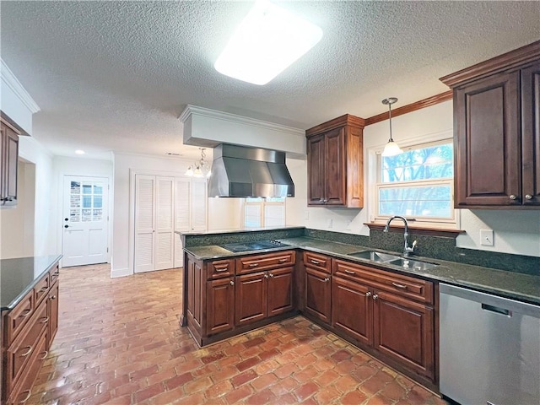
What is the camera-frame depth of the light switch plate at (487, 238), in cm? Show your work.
Opposite edges: (486, 229), (486, 246)
Actual size across the line of sight ≈ 14.4 cm
Apparent size = 246 - 229 = 17 px
Focal length ≈ 250 px
Distance = focal length · actual size / apparent size = 250 · 14.4 / 17 = 211.8 cm
